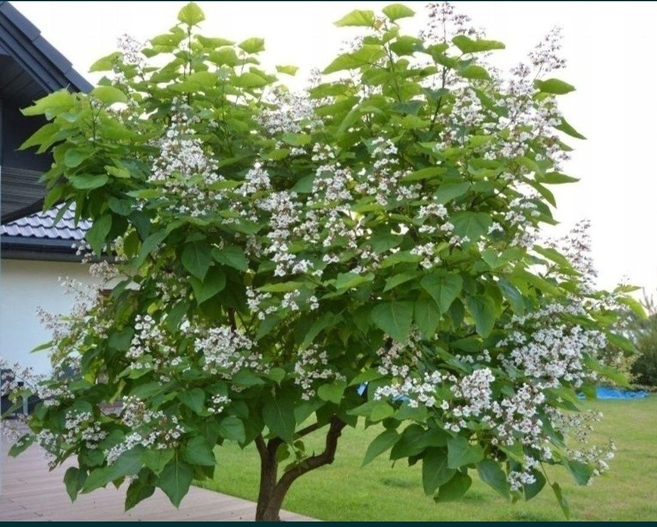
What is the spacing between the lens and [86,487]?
250 centimetres

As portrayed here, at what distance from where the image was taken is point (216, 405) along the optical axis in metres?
2.54

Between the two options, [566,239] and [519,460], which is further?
[566,239]

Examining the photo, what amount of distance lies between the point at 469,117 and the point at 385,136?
319 millimetres

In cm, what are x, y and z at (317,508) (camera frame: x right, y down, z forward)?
(-7, 152, 491)

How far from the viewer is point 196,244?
2.65 meters

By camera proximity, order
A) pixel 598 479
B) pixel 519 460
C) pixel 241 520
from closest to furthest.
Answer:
pixel 519 460 < pixel 241 520 < pixel 598 479

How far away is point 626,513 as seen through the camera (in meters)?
4.99

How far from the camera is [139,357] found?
2.55 meters

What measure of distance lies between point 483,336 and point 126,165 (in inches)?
53.6

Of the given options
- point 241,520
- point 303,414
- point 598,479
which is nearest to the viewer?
point 303,414

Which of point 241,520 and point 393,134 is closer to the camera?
point 393,134

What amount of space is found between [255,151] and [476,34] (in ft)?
3.01

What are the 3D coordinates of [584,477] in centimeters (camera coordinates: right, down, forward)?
(77, 64, 237)

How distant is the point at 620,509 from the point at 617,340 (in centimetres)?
295

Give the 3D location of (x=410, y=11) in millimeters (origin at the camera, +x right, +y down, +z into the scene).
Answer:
(263, -802, 2529)

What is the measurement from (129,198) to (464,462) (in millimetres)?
1472

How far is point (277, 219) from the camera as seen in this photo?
8.23 ft

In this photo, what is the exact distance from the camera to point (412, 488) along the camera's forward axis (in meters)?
5.55

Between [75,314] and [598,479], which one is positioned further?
[598,479]

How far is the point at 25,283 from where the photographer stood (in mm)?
9875

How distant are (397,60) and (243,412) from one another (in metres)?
1.27

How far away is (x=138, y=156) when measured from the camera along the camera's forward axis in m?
2.98
